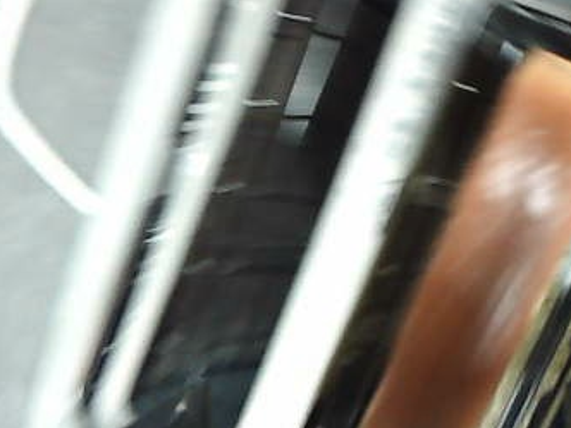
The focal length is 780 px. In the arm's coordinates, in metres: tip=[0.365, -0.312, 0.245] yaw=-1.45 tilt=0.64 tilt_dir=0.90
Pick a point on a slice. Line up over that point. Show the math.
Slice: pixel (489, 296)
Where the gripper would land: (418, 395)
Gap right in the image ~ 0.014 m
Gap up in the image ~ 0.018 m
Image right, in the arm's axes = (cos(yaw), sin(yaw)) = (cos(-1.45), sin(-1.45)) = (0.121, -0.993)
Image up, in the arm's axes = (-sin(yaw), cos(yaw)) = (0.993, 0.121)
Move = gap right * image right + gap up * image up = 0.014 * (0.121, -0.993) + 0.018 * (0.993, 0.121) = (0.020, -0.012) m
Target = tip + move = (0.365, -0.312) + (0.020, -0.012) = (0.385, -0.324) m
Length of the move = sqrt(0.020**2 + (-0.012)**2) = 0.023 m
Lined up before moving (within 0.02 m)? 0.023 >= 0.02, so no
